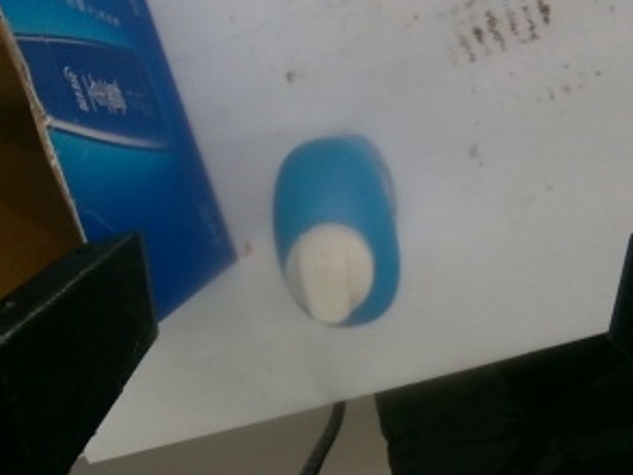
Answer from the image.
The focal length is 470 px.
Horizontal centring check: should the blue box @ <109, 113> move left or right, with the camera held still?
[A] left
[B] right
B
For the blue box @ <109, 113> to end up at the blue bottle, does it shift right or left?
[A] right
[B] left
A
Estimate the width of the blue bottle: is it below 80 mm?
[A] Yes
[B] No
A
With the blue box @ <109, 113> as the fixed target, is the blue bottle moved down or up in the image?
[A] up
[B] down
A
